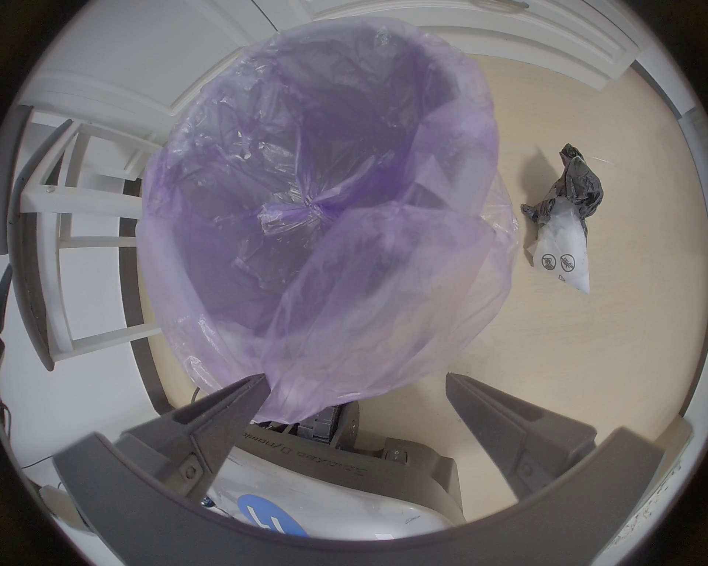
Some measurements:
Ranking the surface at (x=442, y=408) and the surface at (x=522, y=321) by depth, the farther comes out as the surface at (x=442, y=408).
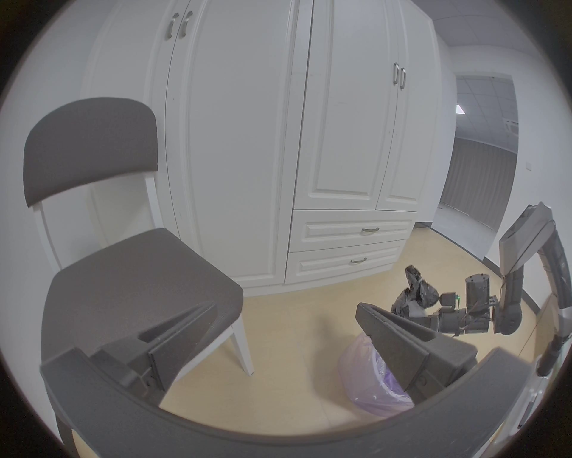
Ranking the surface at (x=264, y=260) and the surface at (x=416, y=242) by depth, the farther comes out as the surface at (x=416, y=242).
